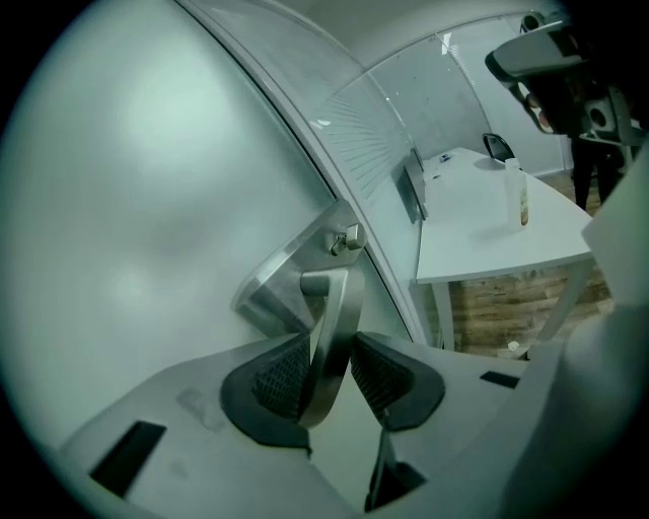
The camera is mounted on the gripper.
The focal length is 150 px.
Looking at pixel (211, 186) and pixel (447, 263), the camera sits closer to pixel (211, 186).
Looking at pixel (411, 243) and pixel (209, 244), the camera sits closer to pixel (209, 244).
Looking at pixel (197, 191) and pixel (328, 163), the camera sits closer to pixel (197, 191).
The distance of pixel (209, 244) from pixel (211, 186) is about 2.2 in.
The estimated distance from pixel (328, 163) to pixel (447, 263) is 15.9 in.
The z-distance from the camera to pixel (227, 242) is 4.8 in.
